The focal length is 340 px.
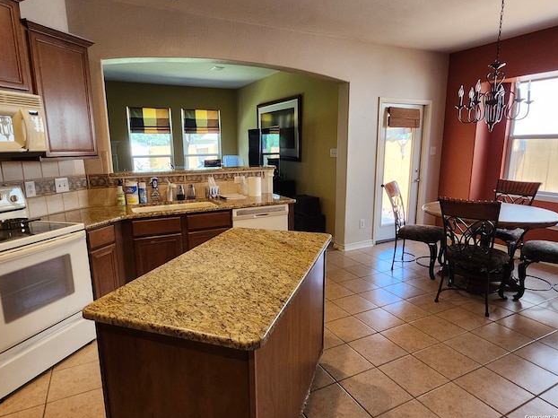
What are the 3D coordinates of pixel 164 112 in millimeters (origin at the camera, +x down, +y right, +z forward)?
(-1989, -2362, 6941)

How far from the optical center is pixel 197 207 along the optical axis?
3076 millimetres

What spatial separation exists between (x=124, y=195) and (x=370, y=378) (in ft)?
8.51

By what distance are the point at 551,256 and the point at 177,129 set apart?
6.52 metres

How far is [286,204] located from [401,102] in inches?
93.8

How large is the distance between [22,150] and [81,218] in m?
0.65

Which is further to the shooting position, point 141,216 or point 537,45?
point 537,45

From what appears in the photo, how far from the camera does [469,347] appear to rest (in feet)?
7.61

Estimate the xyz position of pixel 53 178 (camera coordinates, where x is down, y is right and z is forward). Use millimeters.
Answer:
(-242, -1820, 2710)

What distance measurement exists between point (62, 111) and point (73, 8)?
104cm

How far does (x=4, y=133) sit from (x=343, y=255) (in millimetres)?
3561

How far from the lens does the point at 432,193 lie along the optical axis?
16.8ft

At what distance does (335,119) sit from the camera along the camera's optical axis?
4492 mm

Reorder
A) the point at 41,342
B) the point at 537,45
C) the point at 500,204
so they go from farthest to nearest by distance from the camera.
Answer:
the point at 537,45, the point at 500,204, the point at 41,342

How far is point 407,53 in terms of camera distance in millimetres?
4517

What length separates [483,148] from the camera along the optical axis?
15.1ft

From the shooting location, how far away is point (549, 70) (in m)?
3.73

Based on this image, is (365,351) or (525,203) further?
(525,203)

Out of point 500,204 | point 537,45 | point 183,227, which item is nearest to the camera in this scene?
point 500,204

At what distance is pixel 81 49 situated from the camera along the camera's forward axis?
257cm

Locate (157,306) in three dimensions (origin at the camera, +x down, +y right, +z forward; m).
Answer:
(0.32, -0.40, 1.11)

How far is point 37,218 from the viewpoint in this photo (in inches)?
91.6

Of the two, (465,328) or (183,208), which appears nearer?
(465,328)
